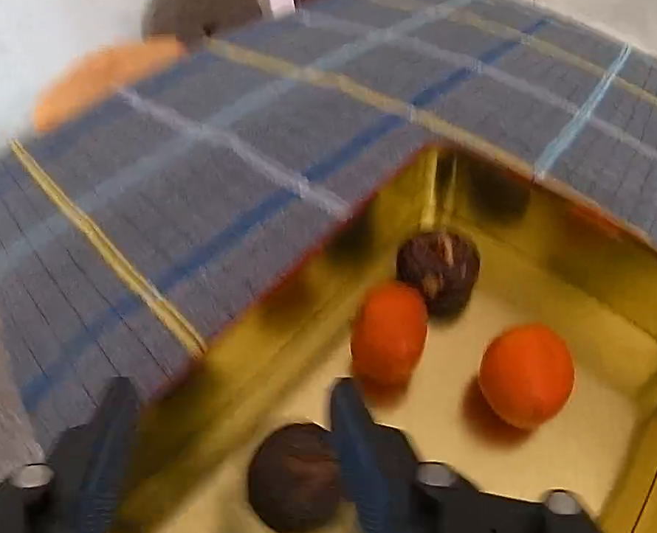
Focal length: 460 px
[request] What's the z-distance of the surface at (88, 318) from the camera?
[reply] around 209 millimetres
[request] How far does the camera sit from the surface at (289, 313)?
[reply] around 177 millimetres
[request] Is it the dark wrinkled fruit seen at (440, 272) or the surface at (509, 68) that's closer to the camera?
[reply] the dark wrinkled fruit seen at (440, 272)
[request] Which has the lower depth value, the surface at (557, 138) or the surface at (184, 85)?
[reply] the surface at (557, 138)
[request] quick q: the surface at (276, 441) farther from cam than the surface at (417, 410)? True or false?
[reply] false
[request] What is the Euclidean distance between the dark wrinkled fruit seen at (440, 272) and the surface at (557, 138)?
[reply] around 178 millimetres
